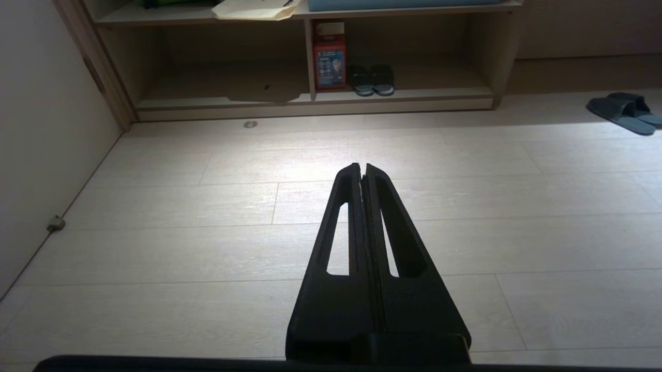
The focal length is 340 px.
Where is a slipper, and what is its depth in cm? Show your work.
Pixel: (614, 109)
Edges: (618, 124), (629, 100)
Span in the image = sqrt((629 - 618)^2 + (124 - 100)^2) = 26 px
Physical span: about 10.5 cm
Distance from the camera = focal length * physical span / span in the image = 340 * 10.5 / 26 = 137.3 cm
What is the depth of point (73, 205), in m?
1.142
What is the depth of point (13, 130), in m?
0.955
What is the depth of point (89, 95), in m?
1.256
